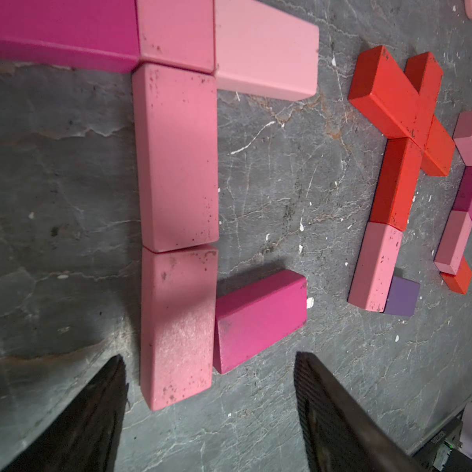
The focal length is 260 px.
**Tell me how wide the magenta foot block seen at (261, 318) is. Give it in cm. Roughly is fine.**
Maybe 3 cm.

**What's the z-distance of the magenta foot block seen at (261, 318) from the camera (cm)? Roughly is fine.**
Estimated at 13 cm.

